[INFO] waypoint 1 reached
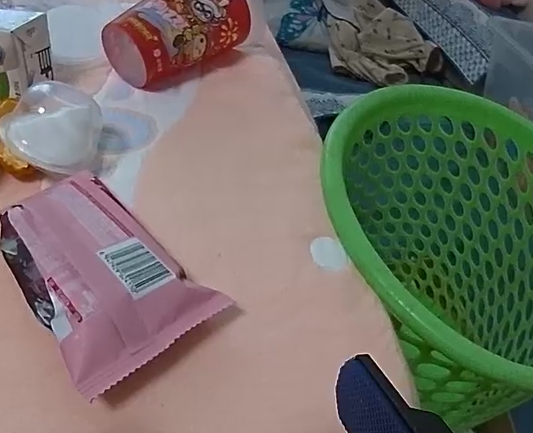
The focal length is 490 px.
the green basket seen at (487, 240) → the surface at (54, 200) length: 40.0cm
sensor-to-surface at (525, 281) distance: 42.3cm
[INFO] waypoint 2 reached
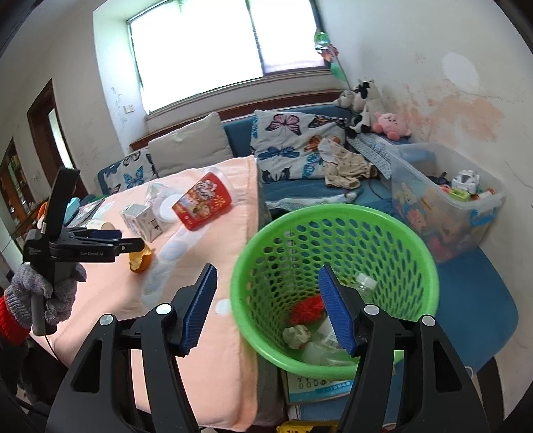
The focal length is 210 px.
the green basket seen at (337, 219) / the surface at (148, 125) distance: 235.3cm
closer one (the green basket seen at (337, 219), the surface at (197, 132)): the green basket seen at (337, 219)
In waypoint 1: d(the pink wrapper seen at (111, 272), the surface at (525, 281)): 38.9cm
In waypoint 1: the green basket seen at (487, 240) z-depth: 45.8cm
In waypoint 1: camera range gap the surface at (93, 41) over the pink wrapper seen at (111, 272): 21.7cm
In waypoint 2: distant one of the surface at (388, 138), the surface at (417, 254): the surface at (388, 138)
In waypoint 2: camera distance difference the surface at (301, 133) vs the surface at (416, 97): 48.2cm
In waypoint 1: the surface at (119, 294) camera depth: 19.5cm
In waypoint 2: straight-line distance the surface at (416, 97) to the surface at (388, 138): 28.7cm
